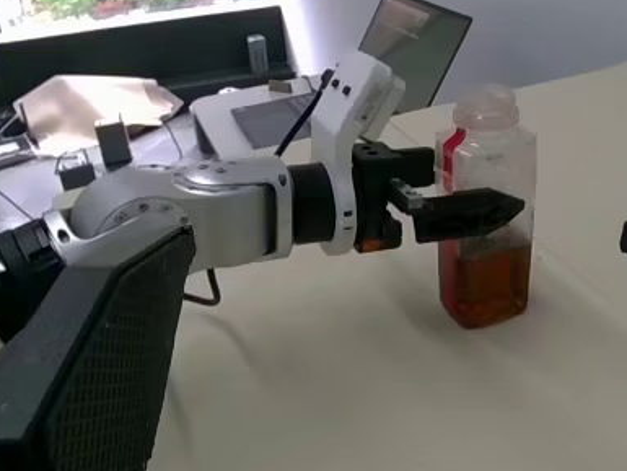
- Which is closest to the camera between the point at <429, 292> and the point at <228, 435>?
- The point at <228, 435>.
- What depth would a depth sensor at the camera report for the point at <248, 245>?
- 0.372 m.
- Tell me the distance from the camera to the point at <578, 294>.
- 0.430 m.
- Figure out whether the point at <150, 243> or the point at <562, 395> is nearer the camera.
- The point at <150, 243>.
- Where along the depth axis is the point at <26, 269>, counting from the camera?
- 0.326 m.
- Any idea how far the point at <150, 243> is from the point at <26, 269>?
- 0.266 m.
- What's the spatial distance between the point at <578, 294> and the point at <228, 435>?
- 0.245 m.
